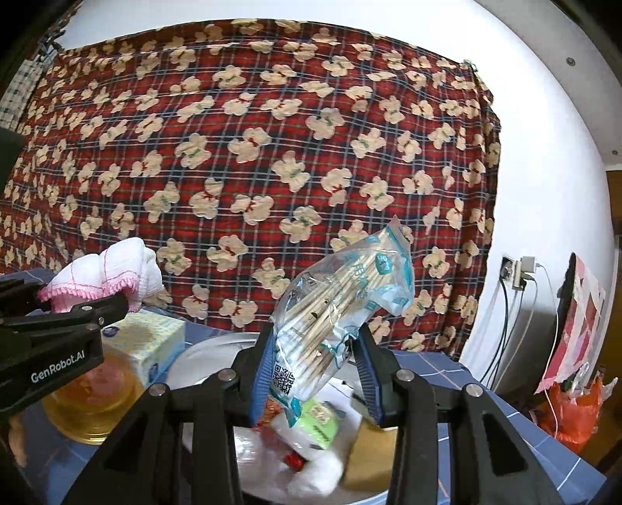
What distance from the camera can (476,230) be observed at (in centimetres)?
47.7

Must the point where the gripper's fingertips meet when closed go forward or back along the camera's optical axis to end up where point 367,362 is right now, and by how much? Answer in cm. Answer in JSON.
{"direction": "back", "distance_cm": 4.2}

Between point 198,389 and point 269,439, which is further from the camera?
point 269,439

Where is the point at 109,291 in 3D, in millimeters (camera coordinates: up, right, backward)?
(-16, -137, -116)

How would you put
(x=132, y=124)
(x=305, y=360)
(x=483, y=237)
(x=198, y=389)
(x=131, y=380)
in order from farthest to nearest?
1. (x=483, y=237)
2. (x=132, y=124)
3. (x=131, y=380)
4. (x=305, y=360)
5. (x=198, y=389)

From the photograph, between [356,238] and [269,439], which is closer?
[269,439]

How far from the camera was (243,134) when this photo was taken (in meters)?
0.381

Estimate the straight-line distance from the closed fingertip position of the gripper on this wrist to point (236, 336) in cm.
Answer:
19.9

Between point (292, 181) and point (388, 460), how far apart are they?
0.437m

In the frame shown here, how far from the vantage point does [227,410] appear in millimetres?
62

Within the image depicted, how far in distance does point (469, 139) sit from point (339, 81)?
0.379m

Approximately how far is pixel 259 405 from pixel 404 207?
1.591ft

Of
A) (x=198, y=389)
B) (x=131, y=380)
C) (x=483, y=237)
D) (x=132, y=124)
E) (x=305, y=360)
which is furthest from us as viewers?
(x=483, y=237)

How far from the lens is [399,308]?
0.366 ft

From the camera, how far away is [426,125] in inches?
18.28

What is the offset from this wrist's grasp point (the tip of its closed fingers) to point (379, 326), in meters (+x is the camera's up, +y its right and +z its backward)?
(-0.093, 0.142, -0.371)

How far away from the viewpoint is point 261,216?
0.423 meters

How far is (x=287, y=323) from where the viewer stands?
4.54 inches

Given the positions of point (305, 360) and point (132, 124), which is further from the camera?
point (132, 124)

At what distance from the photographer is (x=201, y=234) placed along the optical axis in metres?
0.406

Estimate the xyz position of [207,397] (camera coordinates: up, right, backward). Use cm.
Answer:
(-4.2, -3.4, -6.3)

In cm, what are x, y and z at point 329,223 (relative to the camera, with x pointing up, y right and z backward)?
(8.5, 2.9, -45.8)

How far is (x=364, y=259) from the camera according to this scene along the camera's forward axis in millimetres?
124

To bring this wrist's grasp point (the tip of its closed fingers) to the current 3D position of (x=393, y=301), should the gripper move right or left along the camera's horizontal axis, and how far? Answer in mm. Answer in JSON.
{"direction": "right", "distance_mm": 38}

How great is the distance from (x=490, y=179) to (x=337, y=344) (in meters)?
0.635

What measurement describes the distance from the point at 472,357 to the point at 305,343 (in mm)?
723

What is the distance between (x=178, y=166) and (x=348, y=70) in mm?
444
